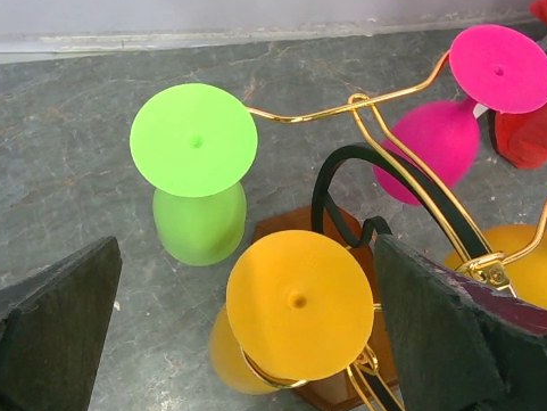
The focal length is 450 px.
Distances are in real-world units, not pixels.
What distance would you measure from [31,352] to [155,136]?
0.187 m

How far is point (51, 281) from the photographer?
0.331 ft

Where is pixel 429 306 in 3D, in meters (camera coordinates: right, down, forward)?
(0.036, 0.023, 0.105)

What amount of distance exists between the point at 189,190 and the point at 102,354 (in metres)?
0.296

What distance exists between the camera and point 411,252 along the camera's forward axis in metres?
0.126

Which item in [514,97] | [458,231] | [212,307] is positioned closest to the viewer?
[458,231]

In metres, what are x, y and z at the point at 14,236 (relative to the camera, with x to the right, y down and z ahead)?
(-0.292, 0.035, 0.484)

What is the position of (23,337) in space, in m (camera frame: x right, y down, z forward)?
(-0.048, 0.025, 0.084)

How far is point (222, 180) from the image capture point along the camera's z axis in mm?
256

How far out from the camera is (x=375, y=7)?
585 millimetres

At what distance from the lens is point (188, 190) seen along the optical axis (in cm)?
25.1

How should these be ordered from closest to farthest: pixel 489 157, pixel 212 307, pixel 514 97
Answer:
pixel 514 97
pixel 212 307
pixel 489 157

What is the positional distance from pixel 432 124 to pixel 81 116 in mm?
409

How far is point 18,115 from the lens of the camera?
0.528 meters

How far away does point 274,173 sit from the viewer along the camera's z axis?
0.545 metres

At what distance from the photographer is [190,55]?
1.913 feet

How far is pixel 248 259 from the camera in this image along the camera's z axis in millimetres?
233

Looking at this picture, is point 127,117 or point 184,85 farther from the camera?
point 127,117

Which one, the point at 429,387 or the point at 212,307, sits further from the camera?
the point at 212,307

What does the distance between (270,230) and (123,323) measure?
0.189 metres

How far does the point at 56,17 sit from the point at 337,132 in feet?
1.247

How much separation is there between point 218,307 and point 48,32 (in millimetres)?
410

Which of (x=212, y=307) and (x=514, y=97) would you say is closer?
(x=514, y=97)
